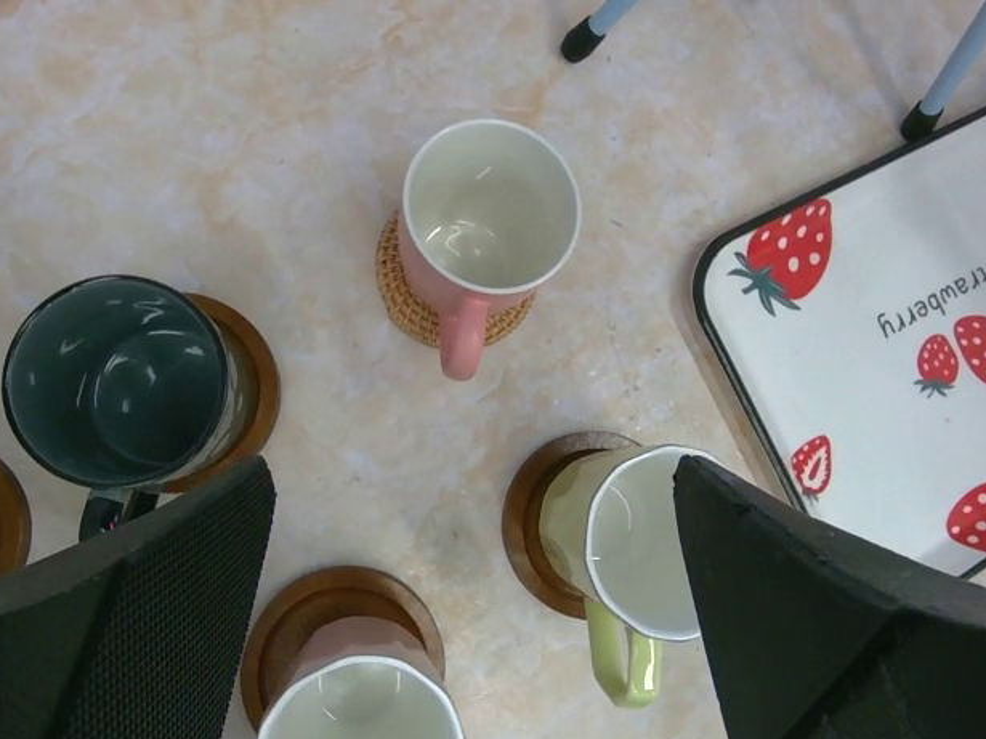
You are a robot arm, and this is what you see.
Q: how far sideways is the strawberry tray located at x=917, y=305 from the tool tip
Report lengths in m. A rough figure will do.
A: 0.30 meters right
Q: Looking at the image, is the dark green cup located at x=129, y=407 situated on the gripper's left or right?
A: left
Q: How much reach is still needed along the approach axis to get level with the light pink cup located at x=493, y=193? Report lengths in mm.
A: 233 millimeters
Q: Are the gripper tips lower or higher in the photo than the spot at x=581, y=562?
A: higher
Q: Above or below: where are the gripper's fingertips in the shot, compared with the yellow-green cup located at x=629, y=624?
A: above
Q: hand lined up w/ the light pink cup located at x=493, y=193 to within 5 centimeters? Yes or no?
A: no
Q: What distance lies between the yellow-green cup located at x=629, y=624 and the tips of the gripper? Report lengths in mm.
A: 174 millimeters
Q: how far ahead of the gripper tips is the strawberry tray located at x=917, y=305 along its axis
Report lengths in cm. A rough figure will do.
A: 26 centimeters
